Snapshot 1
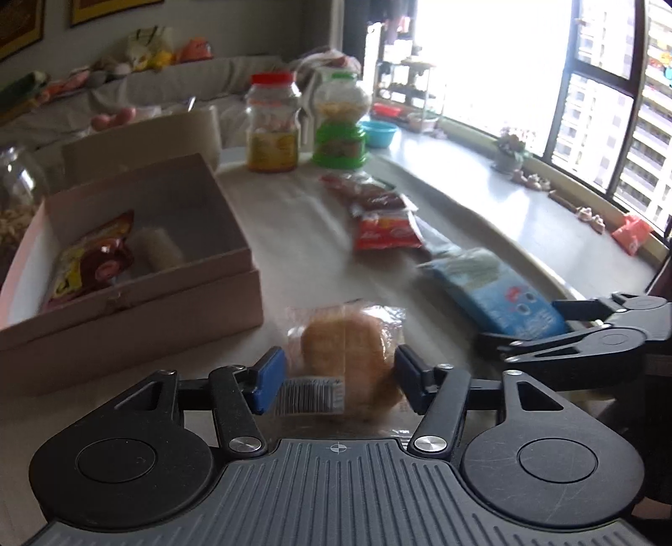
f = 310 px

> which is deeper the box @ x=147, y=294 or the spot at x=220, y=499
The box @ x=147, y=294
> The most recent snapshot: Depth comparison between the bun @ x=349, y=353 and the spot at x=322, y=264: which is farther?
The spot at x=322, y=264
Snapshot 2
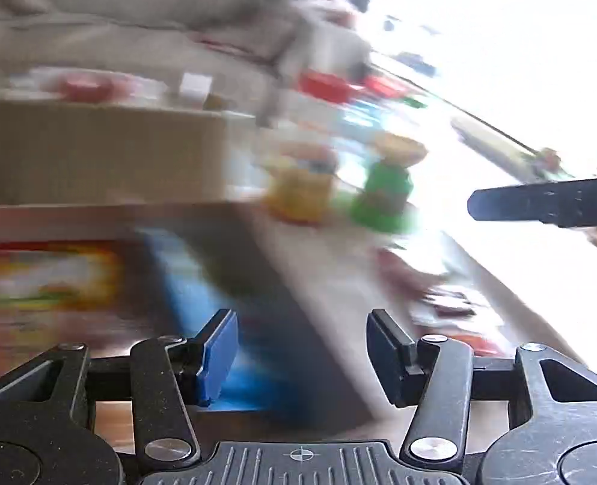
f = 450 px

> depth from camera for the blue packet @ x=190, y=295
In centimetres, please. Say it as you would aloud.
Twenty-five centimetres
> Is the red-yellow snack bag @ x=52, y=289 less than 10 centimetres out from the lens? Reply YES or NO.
NO
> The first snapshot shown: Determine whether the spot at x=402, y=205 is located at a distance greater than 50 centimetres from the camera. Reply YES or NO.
NO
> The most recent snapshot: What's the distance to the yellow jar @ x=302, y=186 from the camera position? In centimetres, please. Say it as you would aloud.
Forty-five centimetres
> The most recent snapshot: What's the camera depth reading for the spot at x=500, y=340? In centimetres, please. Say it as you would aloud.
Thirty-eight centimetres
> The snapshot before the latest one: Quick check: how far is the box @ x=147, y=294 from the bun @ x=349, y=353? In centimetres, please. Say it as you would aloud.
Twelve centimetres
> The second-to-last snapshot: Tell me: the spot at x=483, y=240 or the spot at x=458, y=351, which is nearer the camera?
The spot at x=458, y=351
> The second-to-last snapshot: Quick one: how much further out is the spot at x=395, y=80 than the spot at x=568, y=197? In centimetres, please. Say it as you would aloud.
One hundred twenty-four centimetres
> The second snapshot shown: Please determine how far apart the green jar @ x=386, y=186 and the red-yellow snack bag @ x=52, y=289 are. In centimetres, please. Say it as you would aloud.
Thirty-six centimetres
